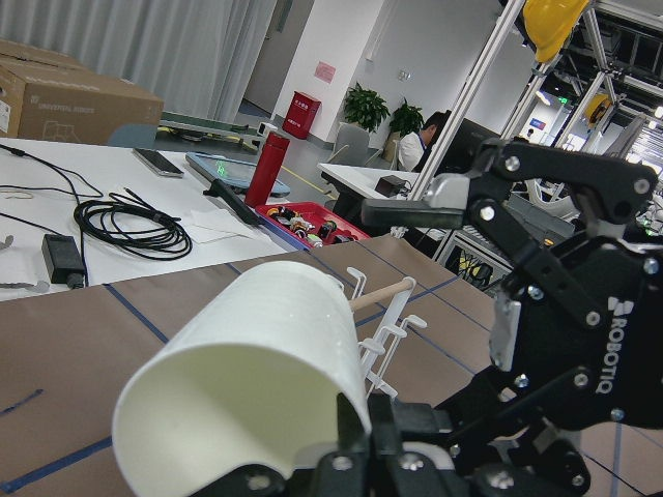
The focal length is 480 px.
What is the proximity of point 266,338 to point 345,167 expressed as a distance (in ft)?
7.60

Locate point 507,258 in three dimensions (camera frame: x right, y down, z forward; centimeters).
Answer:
(6.4, 0.3, 17.8)

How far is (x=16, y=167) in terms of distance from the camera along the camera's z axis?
3.350ft

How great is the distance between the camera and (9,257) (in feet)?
2.49

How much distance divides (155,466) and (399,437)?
8.2 centimetres

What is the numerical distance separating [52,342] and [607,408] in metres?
0.56

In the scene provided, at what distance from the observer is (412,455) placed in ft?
0.38

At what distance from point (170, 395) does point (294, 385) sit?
47mm

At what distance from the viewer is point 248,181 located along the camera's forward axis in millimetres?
1462

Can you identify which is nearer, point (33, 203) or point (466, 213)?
point (466, 213)

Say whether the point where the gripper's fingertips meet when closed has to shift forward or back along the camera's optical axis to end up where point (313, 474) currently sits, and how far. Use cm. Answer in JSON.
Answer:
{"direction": "back", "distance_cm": 4.9}

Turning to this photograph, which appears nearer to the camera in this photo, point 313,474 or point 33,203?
point 313,474

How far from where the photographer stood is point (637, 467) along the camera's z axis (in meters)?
0.84

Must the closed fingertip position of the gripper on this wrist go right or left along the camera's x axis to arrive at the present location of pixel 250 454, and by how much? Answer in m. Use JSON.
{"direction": "left", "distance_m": 0.043}

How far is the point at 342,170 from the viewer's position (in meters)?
2.33

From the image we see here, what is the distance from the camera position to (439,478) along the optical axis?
10.8 cm

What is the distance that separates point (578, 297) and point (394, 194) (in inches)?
81.91

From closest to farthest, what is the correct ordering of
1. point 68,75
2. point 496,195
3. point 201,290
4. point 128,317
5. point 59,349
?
point 496,195 → point 59,349 → point 128,317 → point 201,290 → point 68,75

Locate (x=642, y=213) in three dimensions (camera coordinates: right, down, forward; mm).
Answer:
(109, -13, 170)

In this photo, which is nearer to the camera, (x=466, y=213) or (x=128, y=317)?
(x=466, y=213)

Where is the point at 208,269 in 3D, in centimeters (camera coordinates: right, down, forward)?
(-21.6, 3.3, 83.0)

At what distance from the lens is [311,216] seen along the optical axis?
4.786 ft

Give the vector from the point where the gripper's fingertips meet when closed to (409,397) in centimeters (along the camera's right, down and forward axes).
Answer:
(10.5, 17.0, 58.6)

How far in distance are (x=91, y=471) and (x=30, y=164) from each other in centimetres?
86.8

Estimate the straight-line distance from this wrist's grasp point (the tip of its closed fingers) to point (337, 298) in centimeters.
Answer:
5.5

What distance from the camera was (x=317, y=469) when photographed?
112 mm

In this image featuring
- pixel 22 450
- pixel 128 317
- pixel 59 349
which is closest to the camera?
pixel 22 450
